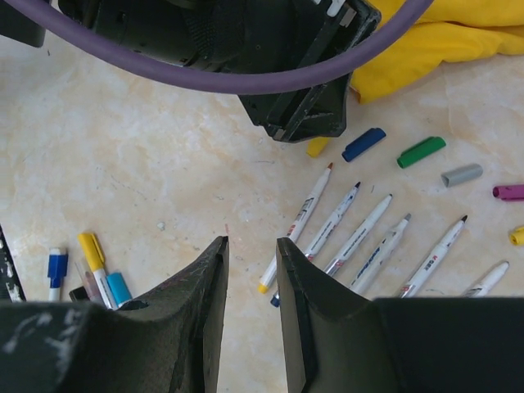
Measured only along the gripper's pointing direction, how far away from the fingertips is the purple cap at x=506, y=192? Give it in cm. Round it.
10

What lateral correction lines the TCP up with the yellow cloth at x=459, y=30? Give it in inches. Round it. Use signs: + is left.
-7

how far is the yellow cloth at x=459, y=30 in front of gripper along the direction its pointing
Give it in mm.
212

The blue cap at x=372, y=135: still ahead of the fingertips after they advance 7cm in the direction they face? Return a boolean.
True

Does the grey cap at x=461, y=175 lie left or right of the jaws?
right

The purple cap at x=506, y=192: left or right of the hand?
right

